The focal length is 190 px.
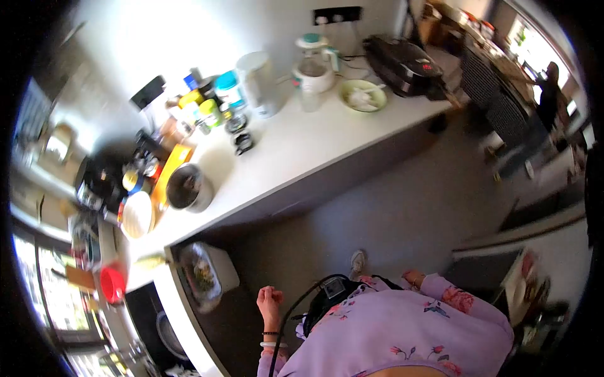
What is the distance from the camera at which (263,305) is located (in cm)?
47.3

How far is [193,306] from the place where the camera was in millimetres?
596

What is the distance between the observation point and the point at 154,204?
661 mm

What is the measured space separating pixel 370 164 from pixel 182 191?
1.19m

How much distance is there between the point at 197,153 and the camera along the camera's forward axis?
74.6 cm

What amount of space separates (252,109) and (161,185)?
533mm

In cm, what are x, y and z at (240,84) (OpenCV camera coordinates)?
(-29.0, -47.0, 72.7)

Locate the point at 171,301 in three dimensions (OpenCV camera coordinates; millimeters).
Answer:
(-545, 451, 543)

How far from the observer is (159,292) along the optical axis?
554mm

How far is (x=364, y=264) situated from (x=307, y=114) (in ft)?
3.57

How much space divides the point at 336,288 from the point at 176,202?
0.66 meters

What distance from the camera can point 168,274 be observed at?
574 millimetres

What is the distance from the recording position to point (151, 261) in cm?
58.0

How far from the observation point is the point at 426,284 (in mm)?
303

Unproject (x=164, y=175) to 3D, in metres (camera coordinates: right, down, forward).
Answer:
(-0.649, -0.068, 0.710)

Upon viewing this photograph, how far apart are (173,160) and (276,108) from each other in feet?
1.73

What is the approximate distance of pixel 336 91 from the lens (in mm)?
728
